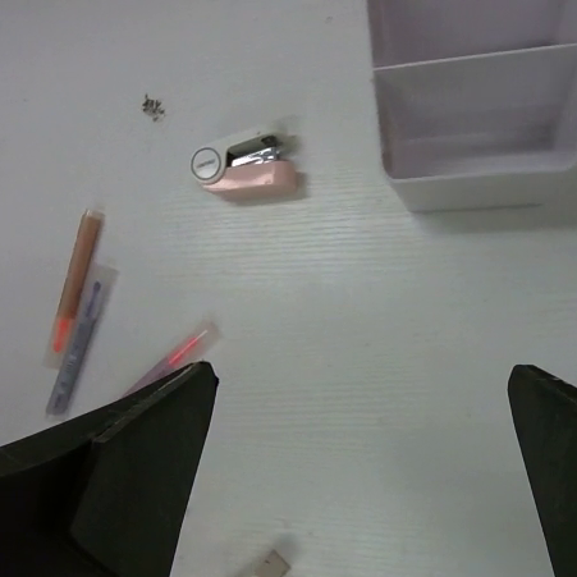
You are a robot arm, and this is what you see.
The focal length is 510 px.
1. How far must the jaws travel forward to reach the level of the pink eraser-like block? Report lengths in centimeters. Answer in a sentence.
That'd be 18.1 cm.
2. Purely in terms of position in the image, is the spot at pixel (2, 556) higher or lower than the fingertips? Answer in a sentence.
In the image, the spot at pixel (2, 556) appears lower than the fingertips.
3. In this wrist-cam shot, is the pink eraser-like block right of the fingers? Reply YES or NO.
NO
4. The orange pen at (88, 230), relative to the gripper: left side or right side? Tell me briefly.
My answer: left.
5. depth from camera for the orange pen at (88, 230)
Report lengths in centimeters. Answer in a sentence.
Its depth is about 36.0 cm.
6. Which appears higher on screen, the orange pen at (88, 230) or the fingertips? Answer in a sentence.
The orange pen at (88, 230) is higher in the image.
